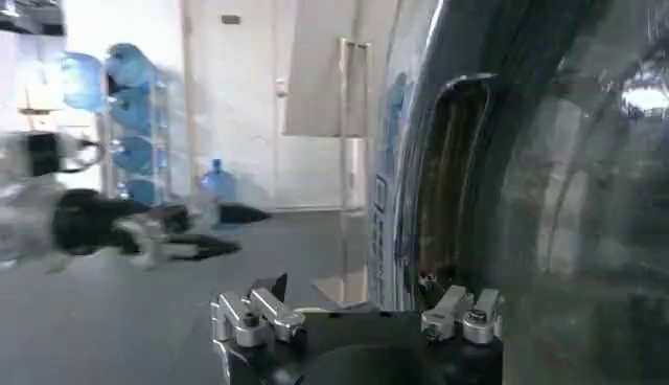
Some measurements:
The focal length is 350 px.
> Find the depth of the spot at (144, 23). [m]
3.16 m.
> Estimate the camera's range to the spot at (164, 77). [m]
3.22 m.
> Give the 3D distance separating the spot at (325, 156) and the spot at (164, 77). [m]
1.69 m.
